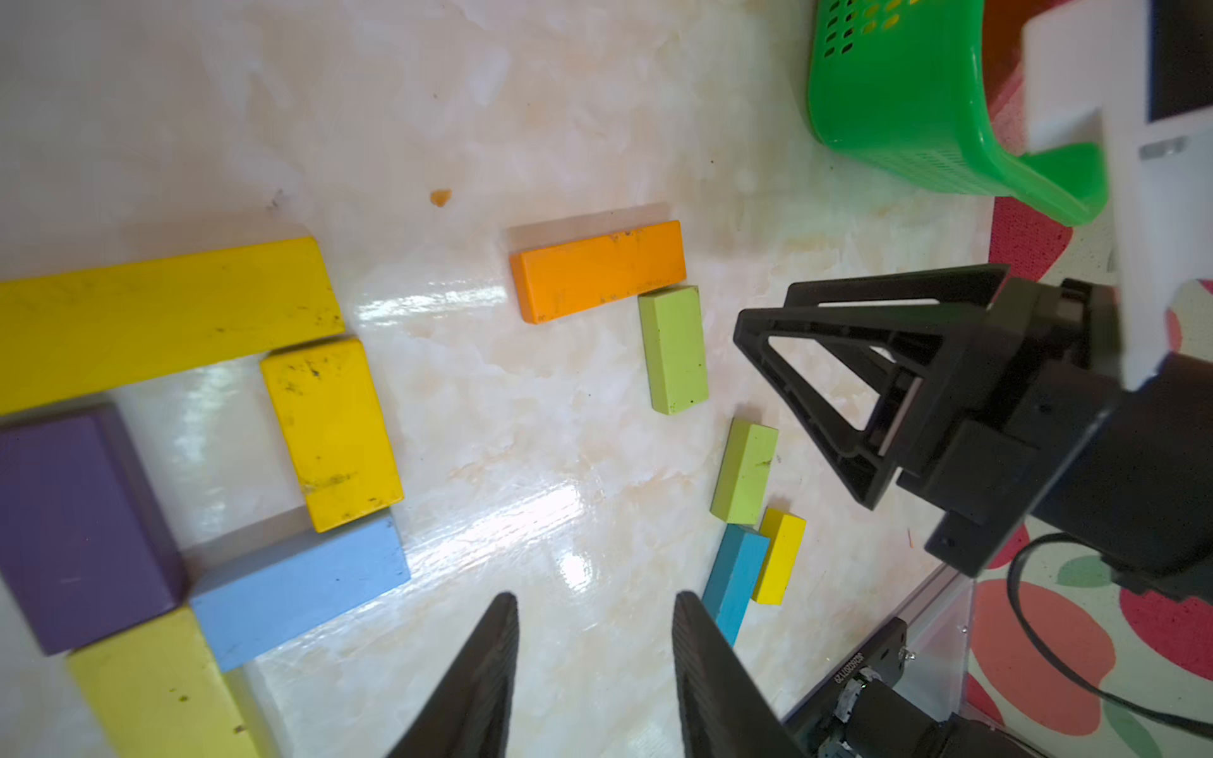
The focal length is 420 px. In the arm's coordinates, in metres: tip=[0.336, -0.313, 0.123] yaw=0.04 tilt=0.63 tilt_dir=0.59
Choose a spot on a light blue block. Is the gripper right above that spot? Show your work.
Light blue block: at (292, 585)
Going straight down, the gripper lands at: (470, 461)
Gap right in the picture ≈ -0.066 m
Gap up in the picture ≈ -0.025 m
Picture right, in the arm's axes = (cos(yaw), sin(yaw)) = (cos(0.04), sin(0.04)) = (0.999, 0.040)
Picture up, in the arm's axes = (-sin(yaw), cos(yaw)) = (-0.040, 0.999)
Move = gap right * picture right + gap up * picture up = -0.066 * (0.999, 0.040) + (-0.025) * (-0.040, 0.999) = (-0.065, -0.028) m
Target = tip + move = (0.336, -0.313) + (-0.065, -0.028) = (0.271, -0.341) m
Length of the move = sqrt((-0.065)^2 + (-0.028)^2) = 0.071 m
Lined up (within 0.02 m)? 0.071 >= 0.02, so no
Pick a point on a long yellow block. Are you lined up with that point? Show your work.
Long yellow block: at (98, 330)
Going straight down, the gripper lands at: (470, 461)
Gap right in the picture ≈ -0.101 m
Gap up in the picture ≈ 0.058 m
Picture right, in the arm's axes = (cos(yaw), sin(yaw)) = (cos(0.04), sin(0.04)) = (0.999, 0.040)
Picture up, in the arm's axes = (-sin(yaw), cos(yaw)) = (-0.040, 0.999)
Move = gap right * picture right + gap up * picture up = -0.101 * (0.999, 0.040) + 0.058 * (-0.040, 0.999) = (-0.103, 0.054) m
Target = tip + move = (0.336, -0.313) + (-0.103, 0.054) = (0.233, -0.259) m
Length of the move = sqrt((-0.103)^2 + 0.054^2) = 0.116 m
Lined up (within 0.02 m)? 0.116 >= 0.02, so no
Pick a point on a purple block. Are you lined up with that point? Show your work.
Purple block: at (111, 525)
Going straight down, the gripper lands at: (470, 461)
Gap right in the picture ≈ -0.105 m
Gap up in the picture ≈ 0.006 m (measured parallel to the ground, though from here the point appears below the landing spot)
Picture right, in the arm's axes = (cos(yaw), sin(yaw)) = (cos(0.04), sin(0.04)) = (0.999, 0.040)
Picture up, in the arm's axes = (-sin(yaw), cos(yaw)) = (-0.040, 0.999)
Move = gap right * picture right + gap up * picture up = -0.105 * (0.999, 0.040) + 0.006 * (-0.040, 0.999) = (-0.105, 0.002) m
Target = tip + move = (0.336, -0.313) + (-0.105, 0.002) = (0.231, -0.311) m
Length of the move = sqrt((-0.105)^2 + 0.002^2) = 0.105 m
Lined up (within 0.02 m)? 0.105 >= 0.02, so no
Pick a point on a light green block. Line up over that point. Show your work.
Light green block: at (671, 319)
Going straight down, the gripper lands at: (470, 461)
Gap right in the picture ≈ 0.098 m
Gap up in the picture ≈ 0.056 m
Picture right, in the arm's axes = (cos(yaw), sin(yaw)) = (cos(0.04), sin(0.04)) = (0.999, 0.040)
Picture up, in the arm's axes = (-sin(yaw), cos(yaw)) = (-0.040, 0.999)
Move = gap right * picture right + gap up * picture up = 0.098 * (0.999, 0.040) + 0.056 * (-0.040, 0.999) = (0.096, 0.060) m
Target = tip + move = (0.336, -0.313) + (0.096, 0.060) = (0.432, -0.253) m
Length of the move = sqrt(0.096^2 + 0.060^2) = 0.113 m
Already lined up (within 0.02 m)? 0.113 >= 0.02, so no
